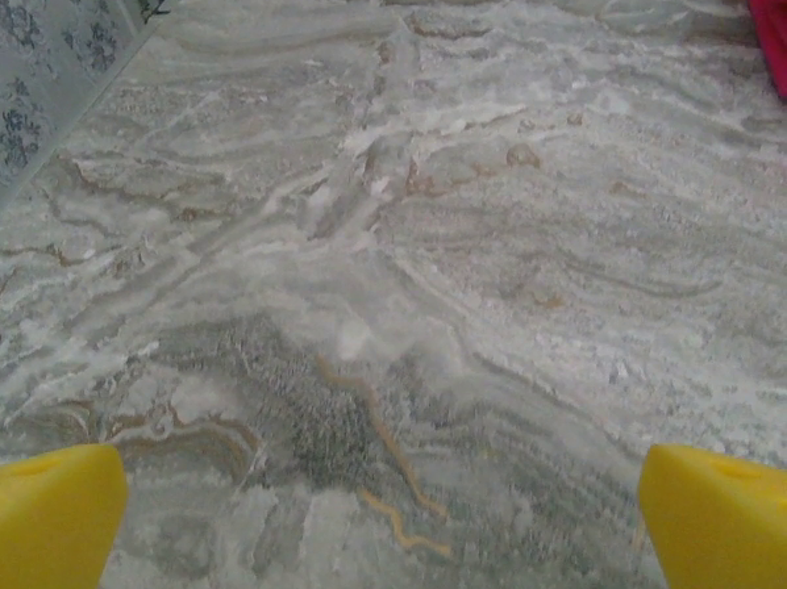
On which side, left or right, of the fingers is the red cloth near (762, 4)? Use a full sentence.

In this image, the red cloth near (762, 4) sits on the gripper's right.

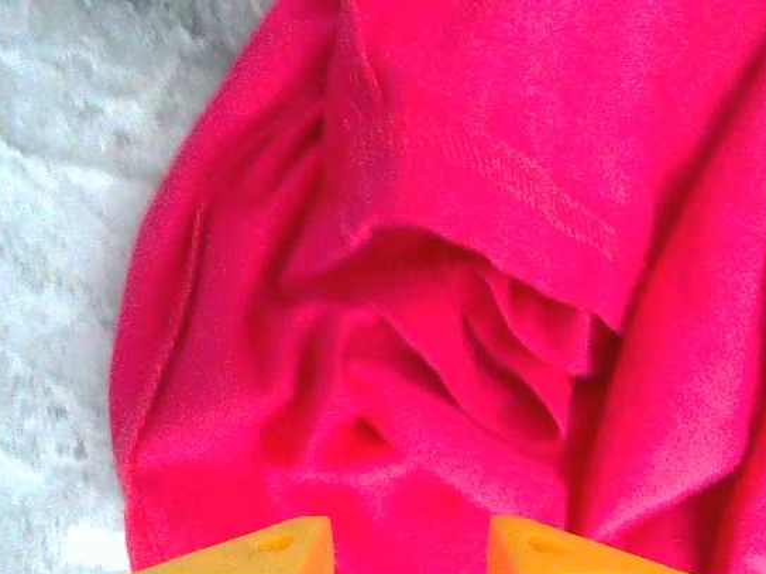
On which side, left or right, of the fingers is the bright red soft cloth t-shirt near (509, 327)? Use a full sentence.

In this image, the bright red soft cloth t-shirt near (509, 327) sits on the gripper's right.

